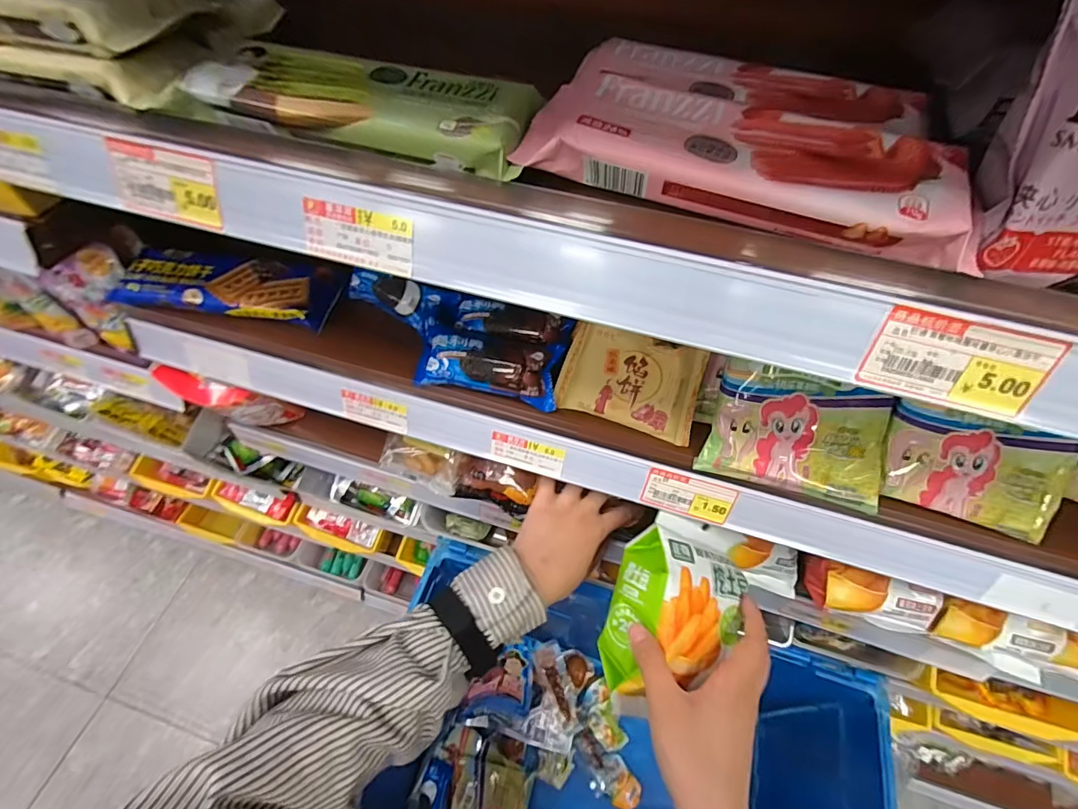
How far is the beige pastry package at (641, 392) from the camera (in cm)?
39.6
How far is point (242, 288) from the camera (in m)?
0.45
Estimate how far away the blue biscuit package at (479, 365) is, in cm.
40.5
